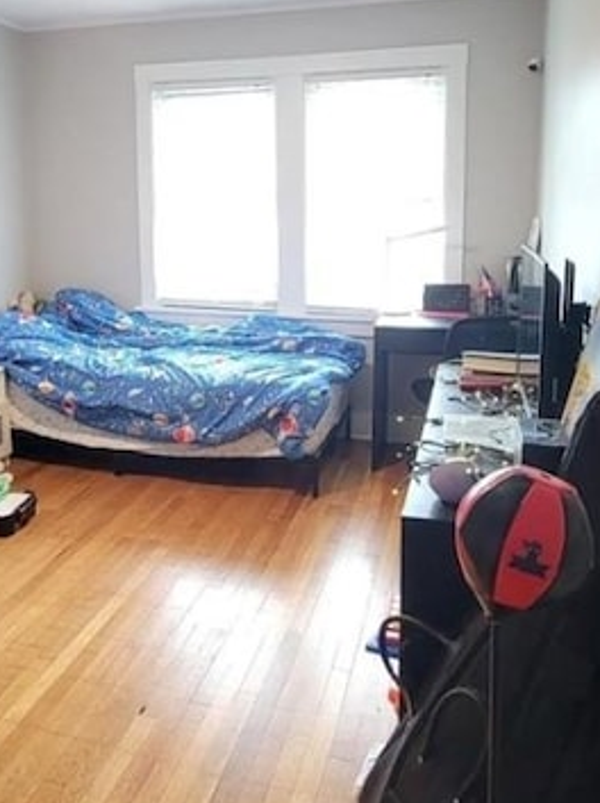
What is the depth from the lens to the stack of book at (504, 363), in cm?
279.9
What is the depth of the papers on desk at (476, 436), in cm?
218.0
